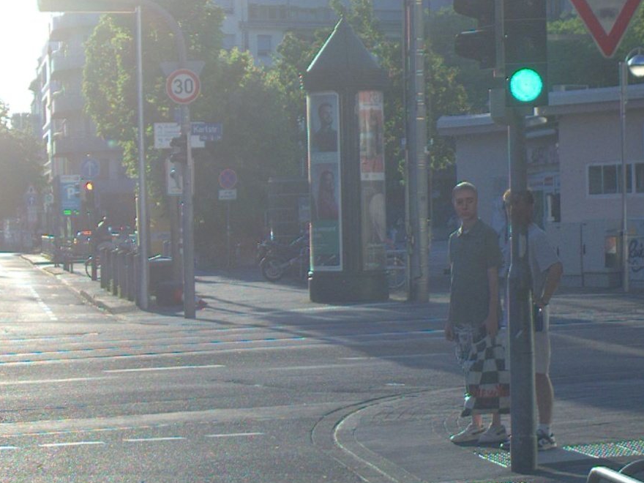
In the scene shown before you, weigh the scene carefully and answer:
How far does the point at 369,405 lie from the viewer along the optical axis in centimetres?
2174

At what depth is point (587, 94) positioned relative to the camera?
170 ft

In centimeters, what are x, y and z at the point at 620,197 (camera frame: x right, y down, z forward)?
(610, -88, 5158)

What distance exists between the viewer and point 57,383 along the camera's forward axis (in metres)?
24.4

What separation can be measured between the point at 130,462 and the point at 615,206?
35.8 m

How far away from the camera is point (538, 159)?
60369 mm

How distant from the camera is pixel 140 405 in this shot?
71.4 ft

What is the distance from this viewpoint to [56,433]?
746 inches

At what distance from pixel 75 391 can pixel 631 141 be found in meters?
29.3

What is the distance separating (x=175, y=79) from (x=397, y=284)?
28.0 ft

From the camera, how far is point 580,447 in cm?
1700

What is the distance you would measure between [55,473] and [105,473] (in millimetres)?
322

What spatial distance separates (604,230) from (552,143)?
29.0ft

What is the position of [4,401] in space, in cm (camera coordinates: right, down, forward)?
(-284, 142, 2233)

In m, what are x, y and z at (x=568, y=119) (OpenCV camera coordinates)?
(5.59, -2.75, 57.10)

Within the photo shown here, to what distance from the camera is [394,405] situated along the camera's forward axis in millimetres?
21931

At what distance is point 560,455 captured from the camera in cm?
1646

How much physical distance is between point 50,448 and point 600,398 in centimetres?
540
